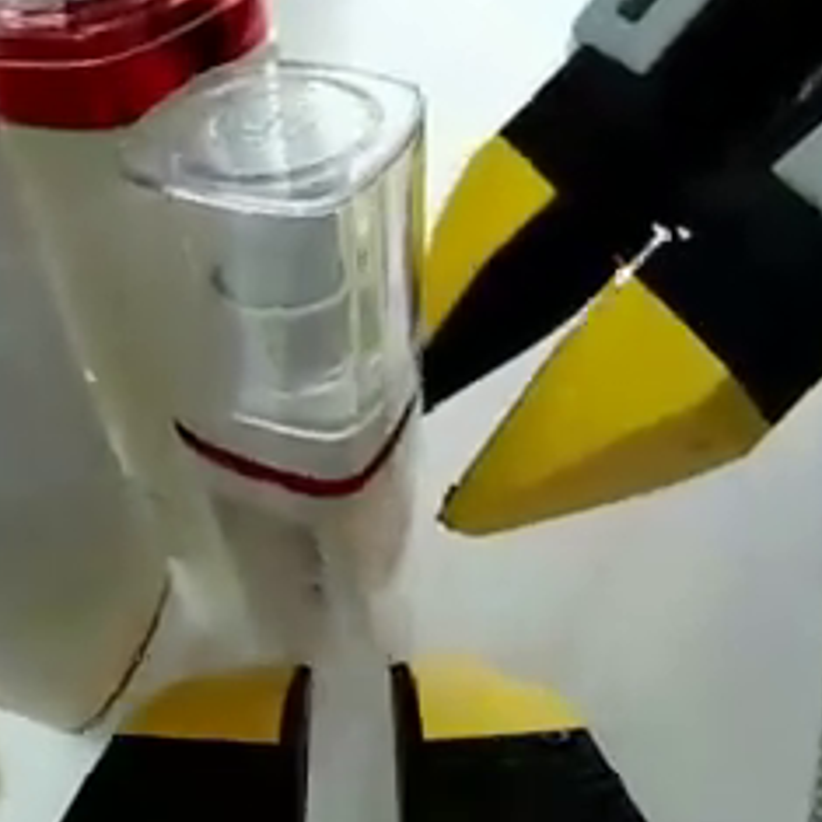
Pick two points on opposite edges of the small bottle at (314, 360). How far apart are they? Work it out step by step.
True size ~ 2.7 cm
Edges: (169, 360), (414, 360)
Apparent size = 414 - 169 = 245 px
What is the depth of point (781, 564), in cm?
15.8
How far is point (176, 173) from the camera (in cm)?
6.9
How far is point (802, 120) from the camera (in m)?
0.08
